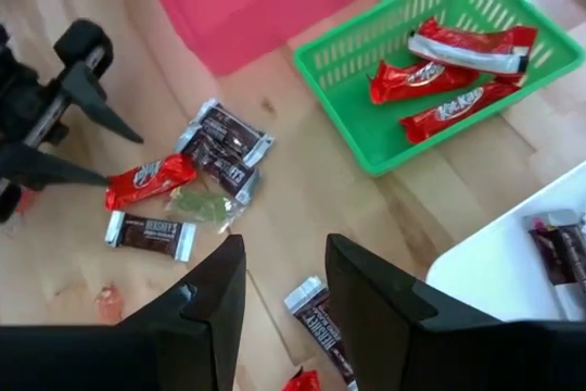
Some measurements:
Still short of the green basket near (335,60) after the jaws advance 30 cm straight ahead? No
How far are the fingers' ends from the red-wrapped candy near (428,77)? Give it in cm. 22.9 cm
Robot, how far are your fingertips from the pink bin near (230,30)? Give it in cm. 23.9 cm
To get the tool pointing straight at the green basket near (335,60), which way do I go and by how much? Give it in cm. Right by 4.8 cm; up by 5.6 cm
